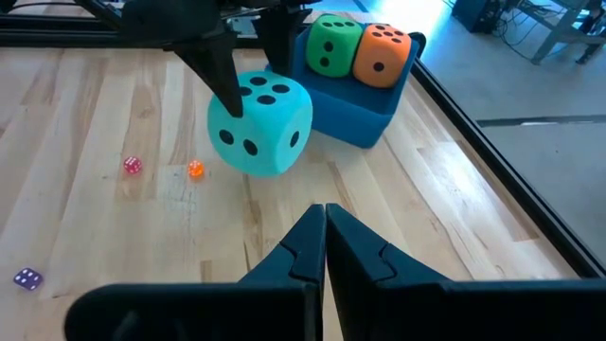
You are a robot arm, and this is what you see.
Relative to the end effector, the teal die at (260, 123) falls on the left.
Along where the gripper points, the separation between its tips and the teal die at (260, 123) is 169mm.
